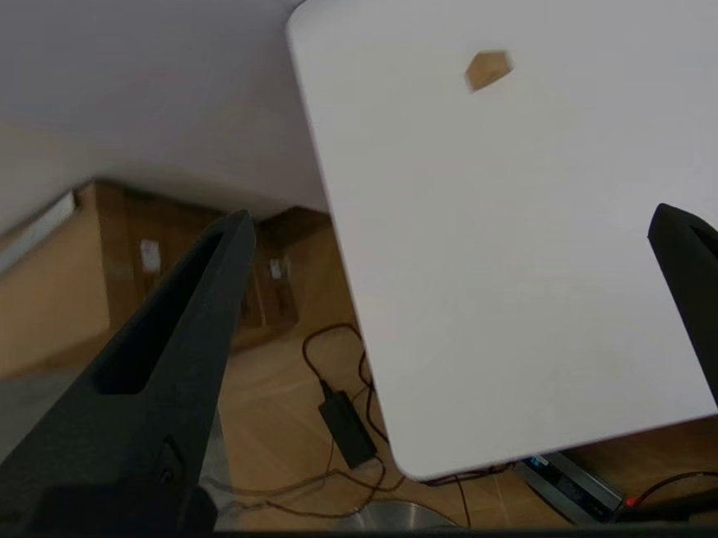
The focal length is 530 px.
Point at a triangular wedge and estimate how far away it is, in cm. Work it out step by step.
Location: (488, 69)
Edge pixels: (465, 77), (509, 56)
Apparent size = √((509 - 465)² + (77 - 56)²) = 49 px
True size ≈ 4.9 cm
Depth = focal length · true size / apparent size = 530 · 4.9 / 49 = 53.0 cm
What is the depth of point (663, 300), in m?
0.46
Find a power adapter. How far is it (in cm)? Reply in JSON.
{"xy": [347, 428], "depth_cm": 142.7}
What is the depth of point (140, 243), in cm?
110.8
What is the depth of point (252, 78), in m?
0.81
